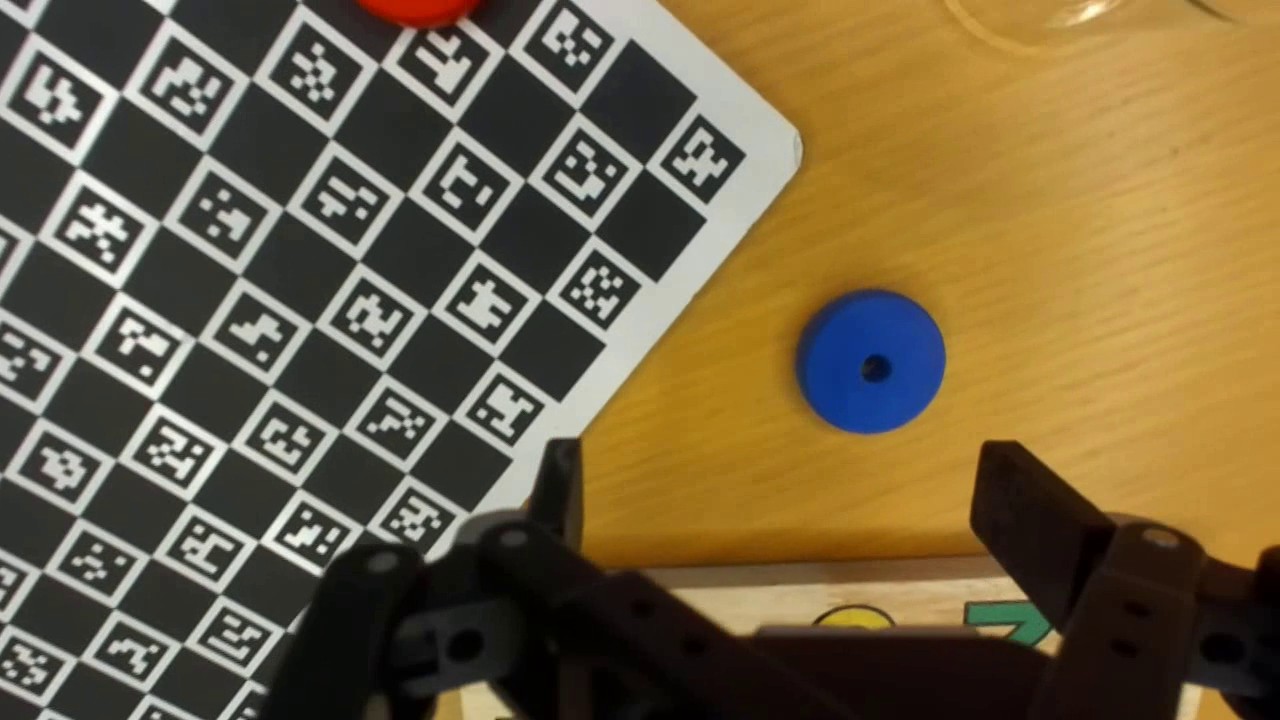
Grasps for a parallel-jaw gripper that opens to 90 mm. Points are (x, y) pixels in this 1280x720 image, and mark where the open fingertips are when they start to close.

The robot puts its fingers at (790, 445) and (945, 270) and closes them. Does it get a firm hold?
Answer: Yes

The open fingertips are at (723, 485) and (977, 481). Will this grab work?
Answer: No

